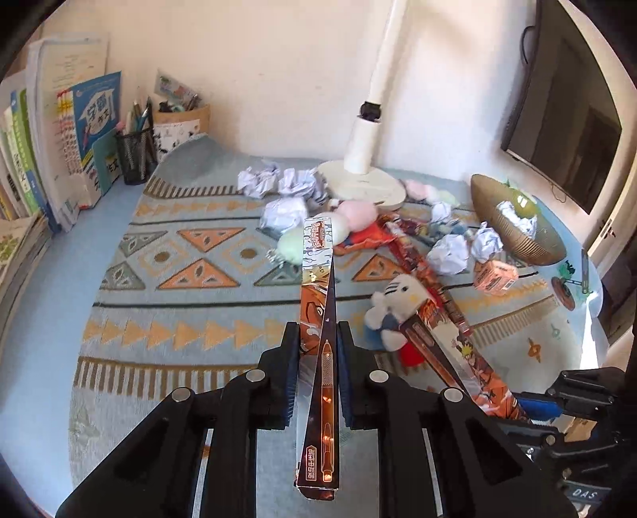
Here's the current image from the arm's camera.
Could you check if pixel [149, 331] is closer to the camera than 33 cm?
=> yes
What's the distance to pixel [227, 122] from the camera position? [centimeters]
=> 36.5 cm
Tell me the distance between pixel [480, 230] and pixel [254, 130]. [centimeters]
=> 41.8 cm
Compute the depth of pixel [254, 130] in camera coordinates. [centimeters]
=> 38.7 cm
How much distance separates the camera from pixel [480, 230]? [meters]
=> 0.309 m
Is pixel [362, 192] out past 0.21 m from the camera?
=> yes
